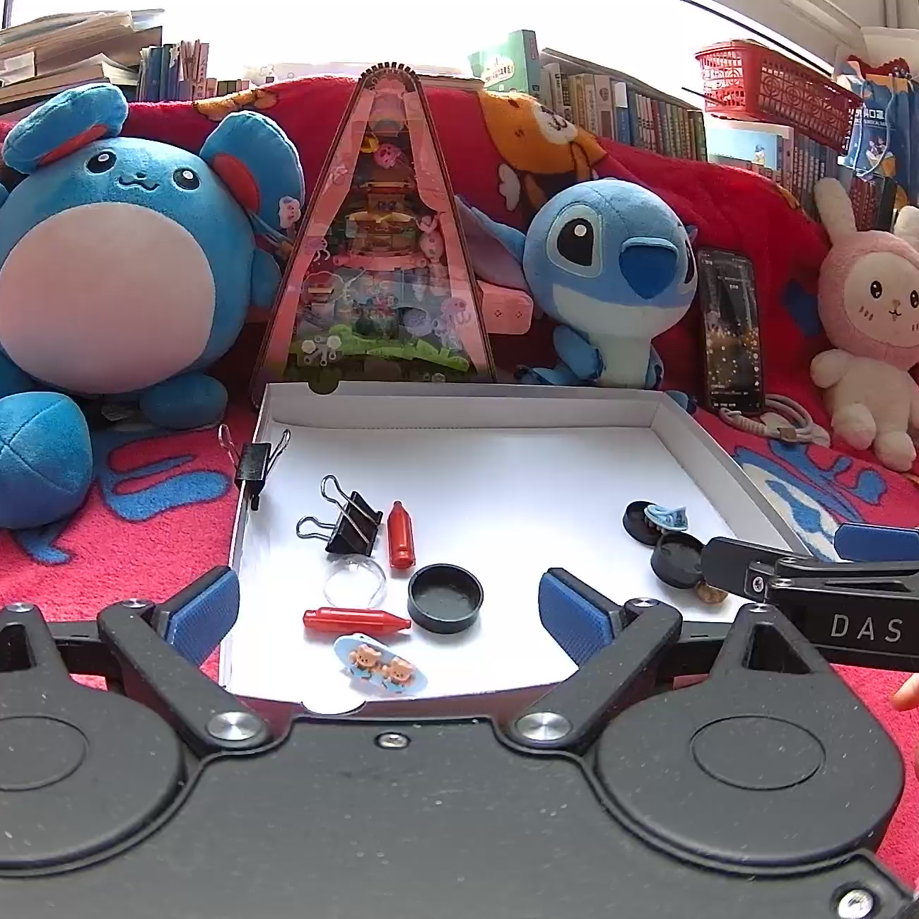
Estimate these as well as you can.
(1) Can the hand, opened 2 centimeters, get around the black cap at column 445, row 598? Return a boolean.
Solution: False
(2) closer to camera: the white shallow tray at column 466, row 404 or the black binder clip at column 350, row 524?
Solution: The black binder clip
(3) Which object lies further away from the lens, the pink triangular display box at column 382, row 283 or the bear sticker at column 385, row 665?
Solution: The pink triangular display box
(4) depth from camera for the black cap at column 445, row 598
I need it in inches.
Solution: About 9.2 inches
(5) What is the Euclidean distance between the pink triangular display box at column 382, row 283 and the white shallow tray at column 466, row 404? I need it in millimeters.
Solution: About 101 millimeters
